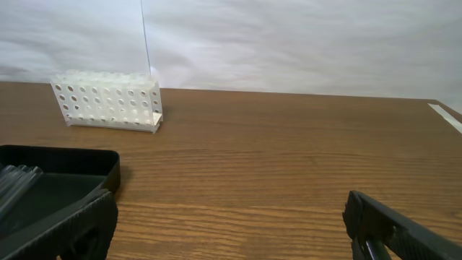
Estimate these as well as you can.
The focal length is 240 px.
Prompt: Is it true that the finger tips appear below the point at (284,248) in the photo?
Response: No.

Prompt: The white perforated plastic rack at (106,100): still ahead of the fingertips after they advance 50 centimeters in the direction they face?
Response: no

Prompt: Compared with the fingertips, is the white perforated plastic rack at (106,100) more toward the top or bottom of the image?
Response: The white perforated plastic rack at (106,100) is nearer the top of the image than the fingertips.

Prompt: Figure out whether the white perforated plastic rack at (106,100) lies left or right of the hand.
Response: I'd say left.

